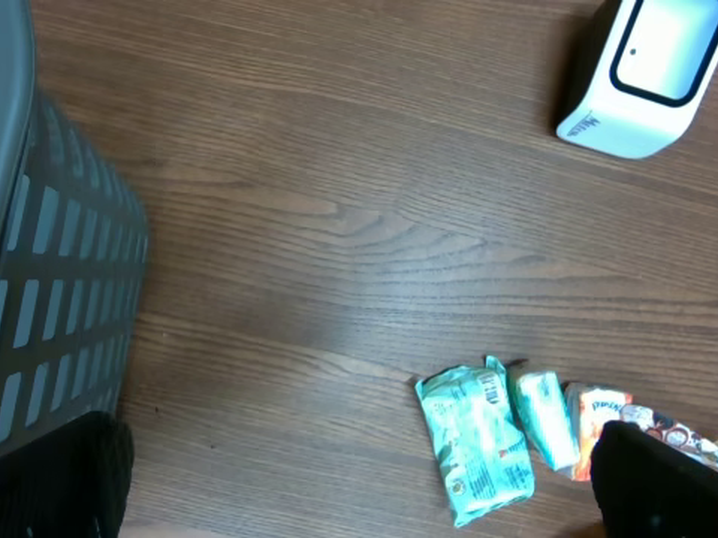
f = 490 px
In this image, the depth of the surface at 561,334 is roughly 426 mm.
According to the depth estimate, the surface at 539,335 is 423 mm from the camera.
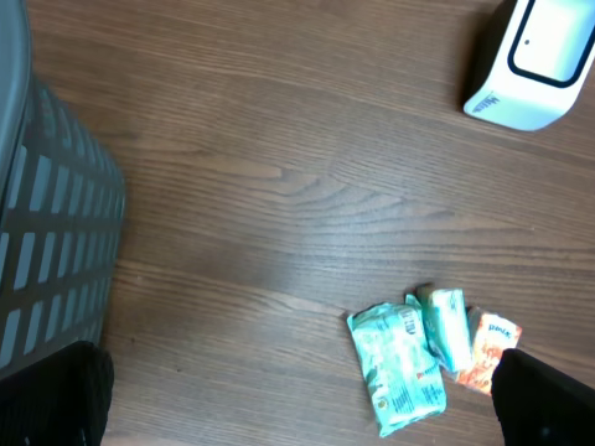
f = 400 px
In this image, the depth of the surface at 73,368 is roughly 84 mm.
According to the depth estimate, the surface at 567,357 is 433 mm from the camera.
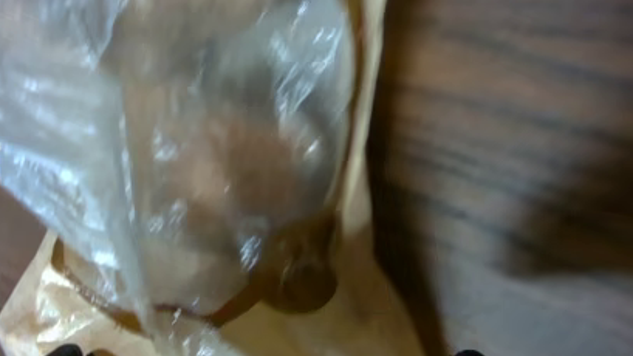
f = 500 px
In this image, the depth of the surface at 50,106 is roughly 101 mm.
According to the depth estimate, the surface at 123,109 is 95 mm from the camera.
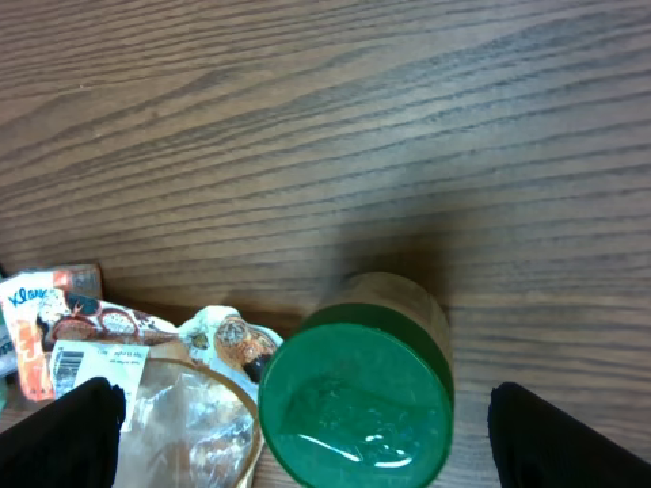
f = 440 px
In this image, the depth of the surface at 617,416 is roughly 203 mm.
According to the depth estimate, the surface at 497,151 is 200 mm from the camera.
